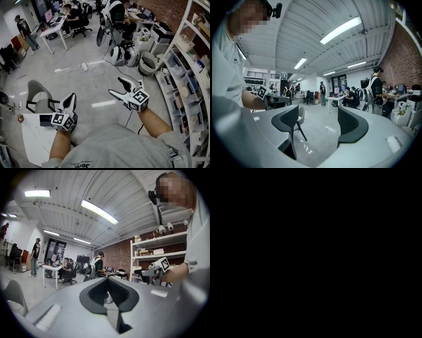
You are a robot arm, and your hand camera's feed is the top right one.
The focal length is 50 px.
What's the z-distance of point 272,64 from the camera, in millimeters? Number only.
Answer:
2708
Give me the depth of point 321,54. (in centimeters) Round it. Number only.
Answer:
229
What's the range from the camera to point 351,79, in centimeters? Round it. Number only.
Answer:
411
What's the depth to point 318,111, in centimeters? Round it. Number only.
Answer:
244
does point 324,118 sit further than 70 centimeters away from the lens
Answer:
Yes
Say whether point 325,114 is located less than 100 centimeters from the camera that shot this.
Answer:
No
